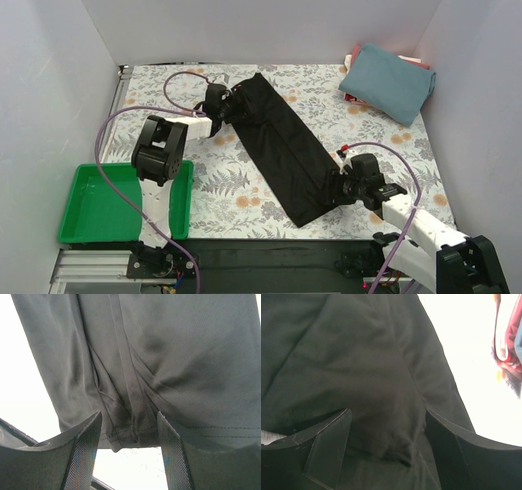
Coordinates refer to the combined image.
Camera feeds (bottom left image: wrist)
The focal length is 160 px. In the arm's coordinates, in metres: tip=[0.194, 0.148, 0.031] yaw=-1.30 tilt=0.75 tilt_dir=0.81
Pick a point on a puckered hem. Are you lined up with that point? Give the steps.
Puckered hem: pixel (122, 433)
Spot straight below the gripper: (135, 410)
Offset right in the image ≈ -0.016 m
Offset up in the image ≈ -0.030 m
Image right, in the arm's axes = (cos(yaw), sin(yaw)) = (cos(-1.30), sin(-1.30)) = (0.267, -0.964)
Image up, in the arm's axes = (-sin(yaw), cos(yaw)) = (0.964, 0.267)
Move = offset right · image right + offset up · image up = -0.016 · (0.267, -0.964) + (-0.030) · (0.964, 0.267) = (-0.033, 0.007) m
Target = tip + move = (0.194, 0.148) + (-0.033, 0.007) = (0.161, 0.155) m
Distance to move = √((-0.033)² + 0.007²) = 0.034 m
Lined up (within 0.02 m)? 0.034 ≥ 0.02, so no
